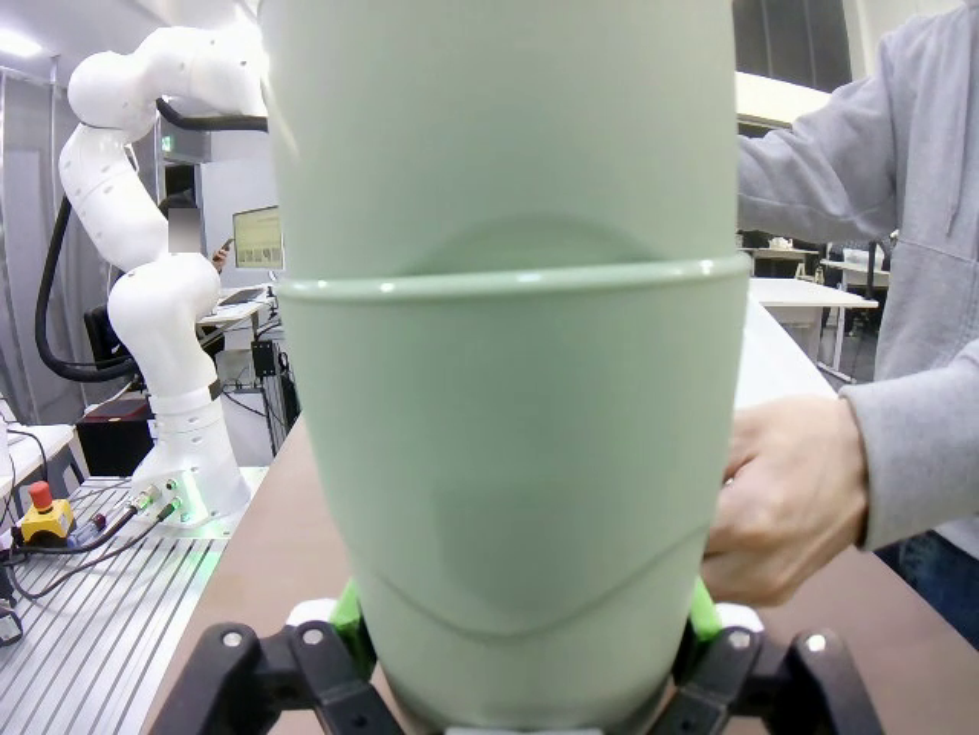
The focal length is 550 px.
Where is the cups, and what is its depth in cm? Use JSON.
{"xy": [511, 382], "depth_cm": 5.7}
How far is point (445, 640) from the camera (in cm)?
7.4
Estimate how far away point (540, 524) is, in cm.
6.3
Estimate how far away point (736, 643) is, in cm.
8.6
